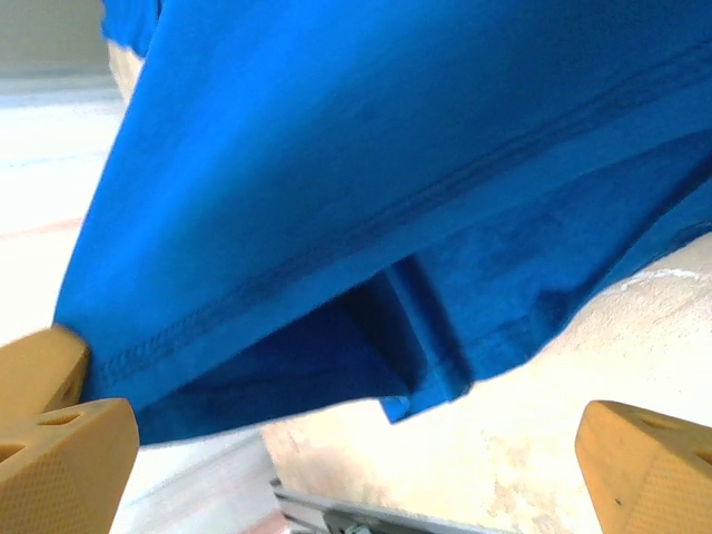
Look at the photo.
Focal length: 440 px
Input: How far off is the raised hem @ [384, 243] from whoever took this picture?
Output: 0.104 m
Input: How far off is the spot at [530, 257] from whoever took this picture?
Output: 0.164 m
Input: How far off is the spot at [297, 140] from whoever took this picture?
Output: 0.100 m
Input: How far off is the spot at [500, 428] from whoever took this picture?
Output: 0.206 m
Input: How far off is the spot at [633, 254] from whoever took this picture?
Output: 0.124 m
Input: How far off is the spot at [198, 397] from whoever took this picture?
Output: 0.152 m
